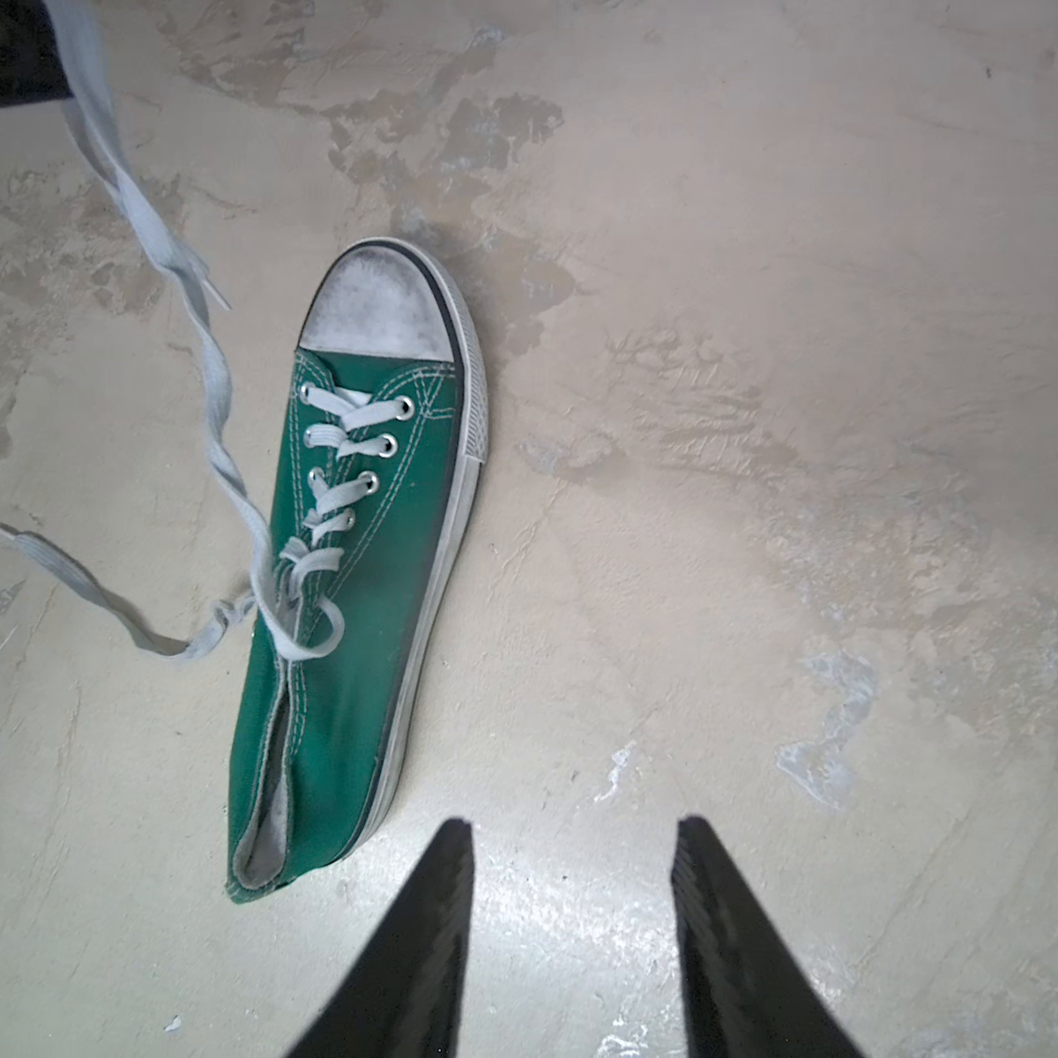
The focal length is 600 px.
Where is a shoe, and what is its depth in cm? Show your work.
Position in the image: (386, 424)
Edge pixels: (277, 563), (442, 590)
Size in pixels = sqrt((442 - 277)^2 + (590 - 563)^2) = 167 px
Actual size: about 6.6 cm
Depth = focal length * actual size / size in pixels = 600 * 6.6 / 167 = 23.7 cm
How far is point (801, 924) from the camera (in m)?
0.240
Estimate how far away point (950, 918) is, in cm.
23.2
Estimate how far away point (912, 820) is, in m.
0.238
